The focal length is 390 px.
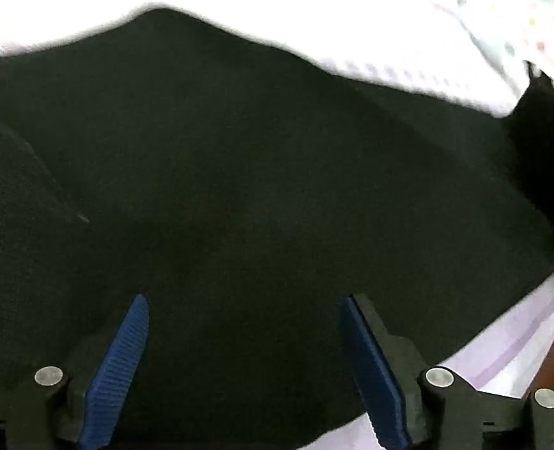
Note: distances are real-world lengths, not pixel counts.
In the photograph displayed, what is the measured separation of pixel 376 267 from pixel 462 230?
0.089m

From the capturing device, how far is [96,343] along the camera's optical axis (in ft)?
0.280

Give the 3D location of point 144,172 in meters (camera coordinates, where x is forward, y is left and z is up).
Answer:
(0.169, 0.060, 0.023)

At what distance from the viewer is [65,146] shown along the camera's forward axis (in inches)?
6.04

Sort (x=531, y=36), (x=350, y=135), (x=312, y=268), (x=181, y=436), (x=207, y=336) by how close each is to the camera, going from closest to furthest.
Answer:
1. (x=181, y=436)
2. (x=207, y=336)
3. (x=312, y=268)
4. (x=350, y=135)
5. (x=531, y=36)

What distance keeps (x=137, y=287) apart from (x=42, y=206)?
5.2 centimetres

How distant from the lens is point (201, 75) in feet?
0.680

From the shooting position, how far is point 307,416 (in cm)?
14.6

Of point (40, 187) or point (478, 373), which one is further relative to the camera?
point (478, 373)

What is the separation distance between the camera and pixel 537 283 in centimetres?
26.9

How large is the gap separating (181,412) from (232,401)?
2.0cm

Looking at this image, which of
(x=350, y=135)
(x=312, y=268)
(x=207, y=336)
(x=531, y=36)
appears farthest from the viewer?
(x=531, y=36)

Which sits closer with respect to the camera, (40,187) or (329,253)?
(40,187)

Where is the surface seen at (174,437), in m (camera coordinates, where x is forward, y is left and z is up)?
(0.120, 0.034, -0.075)

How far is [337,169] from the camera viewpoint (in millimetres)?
222

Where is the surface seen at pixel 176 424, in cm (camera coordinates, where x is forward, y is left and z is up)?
(12.2, 3.4, -7.1)

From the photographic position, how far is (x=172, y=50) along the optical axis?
0.200 metres

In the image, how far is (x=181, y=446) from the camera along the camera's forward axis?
0.392 feet

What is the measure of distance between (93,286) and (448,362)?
19.3cm

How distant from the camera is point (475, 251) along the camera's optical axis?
0.242m

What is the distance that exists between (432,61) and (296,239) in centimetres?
34.7

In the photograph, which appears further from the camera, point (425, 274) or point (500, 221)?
point (500, 221)

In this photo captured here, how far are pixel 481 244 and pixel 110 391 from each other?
250 mm
